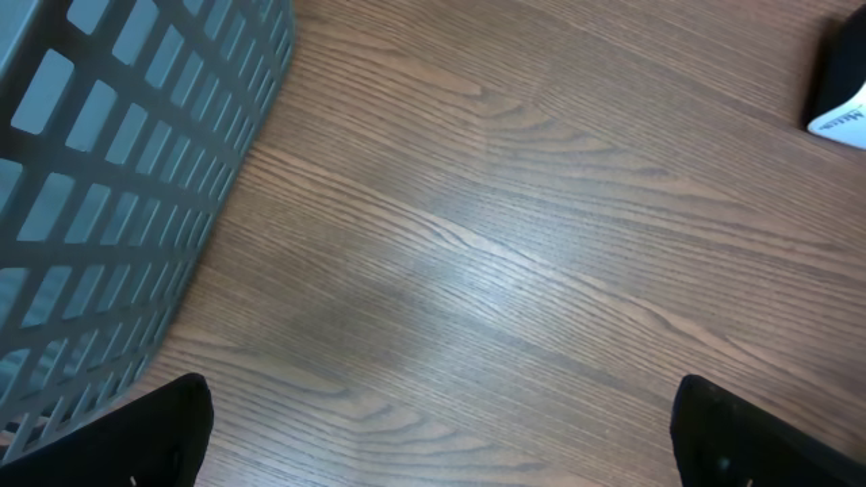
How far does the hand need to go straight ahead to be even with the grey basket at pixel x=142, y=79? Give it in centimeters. 11.8 cm
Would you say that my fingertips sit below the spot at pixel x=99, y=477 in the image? no
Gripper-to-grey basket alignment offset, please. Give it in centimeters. 11.9 cm to the left, then 5.5 cm up
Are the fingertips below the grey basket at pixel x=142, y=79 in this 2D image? yes
